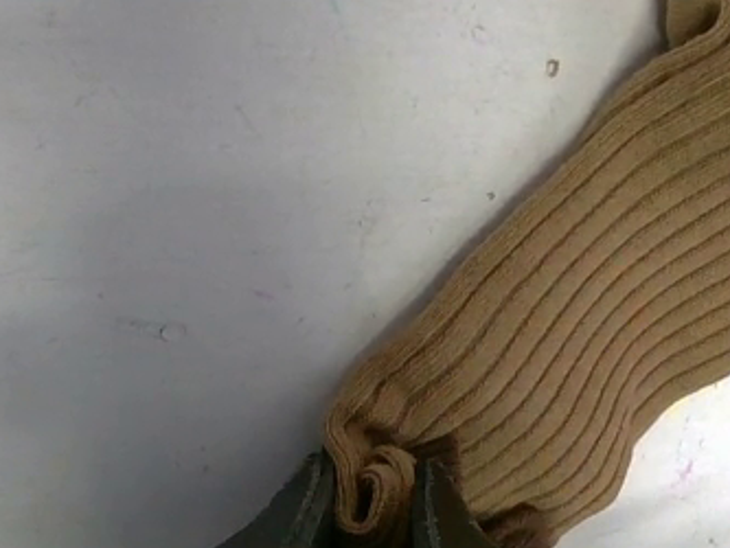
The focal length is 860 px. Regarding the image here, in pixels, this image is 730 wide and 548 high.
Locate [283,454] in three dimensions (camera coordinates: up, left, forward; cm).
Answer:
(-3.2, 1.4, 14.9)

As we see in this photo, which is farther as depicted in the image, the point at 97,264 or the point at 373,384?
the point at 373,384

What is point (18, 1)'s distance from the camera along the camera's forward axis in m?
0.104

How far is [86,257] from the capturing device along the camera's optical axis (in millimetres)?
119

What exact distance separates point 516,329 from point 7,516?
0.296 ft

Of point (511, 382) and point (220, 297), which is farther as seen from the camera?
point (511, 382)

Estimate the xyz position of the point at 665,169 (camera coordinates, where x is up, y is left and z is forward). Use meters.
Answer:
(0.019, -0.055, 0.156)

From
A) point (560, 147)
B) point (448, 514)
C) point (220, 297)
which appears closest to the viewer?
point (448, 514)

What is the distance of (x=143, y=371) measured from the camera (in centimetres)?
13.0

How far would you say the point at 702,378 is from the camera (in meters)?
0.181

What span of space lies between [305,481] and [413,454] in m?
0.038

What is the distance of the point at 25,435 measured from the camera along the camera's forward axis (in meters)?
0.124

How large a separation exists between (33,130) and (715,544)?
0.219 m

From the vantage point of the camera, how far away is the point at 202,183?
12.3 centimetres

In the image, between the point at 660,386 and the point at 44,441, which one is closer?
the point at 44,441

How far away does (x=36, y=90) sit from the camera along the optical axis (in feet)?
0.356

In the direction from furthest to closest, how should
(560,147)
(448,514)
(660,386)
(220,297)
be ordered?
(660,386), (560,147), (220,297), (448,514)

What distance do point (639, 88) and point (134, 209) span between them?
0.087m

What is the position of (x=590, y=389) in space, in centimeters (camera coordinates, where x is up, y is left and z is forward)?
(-2.3, -4.5, 16.8)

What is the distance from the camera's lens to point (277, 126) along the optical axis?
12.5 cm

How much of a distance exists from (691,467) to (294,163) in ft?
0.481

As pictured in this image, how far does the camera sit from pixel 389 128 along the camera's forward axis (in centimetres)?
13.4

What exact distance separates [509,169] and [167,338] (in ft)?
0.208
